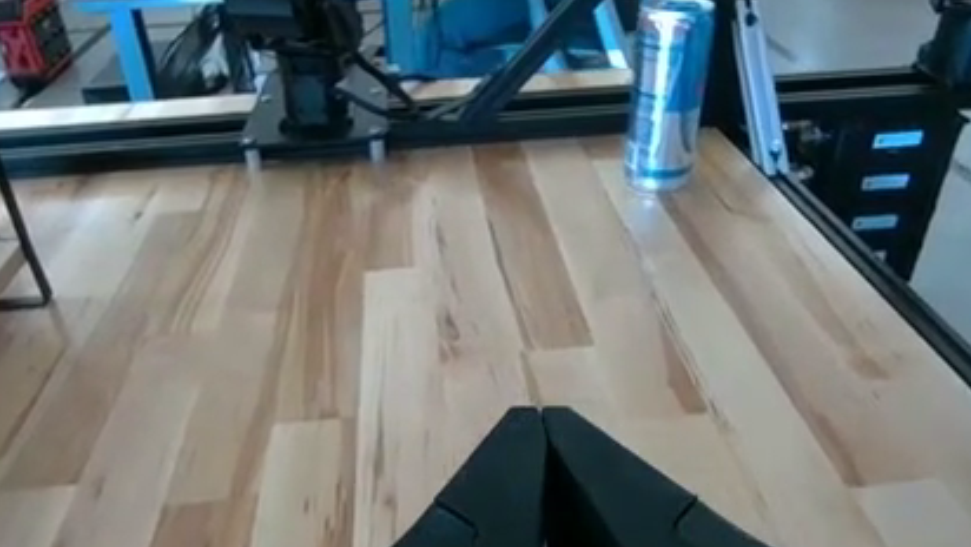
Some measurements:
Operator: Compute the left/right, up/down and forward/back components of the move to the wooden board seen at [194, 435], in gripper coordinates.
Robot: left 6.0 inches, down 5.3 inches, forward 9.6 inches
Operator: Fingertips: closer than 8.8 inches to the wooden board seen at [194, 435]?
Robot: nope
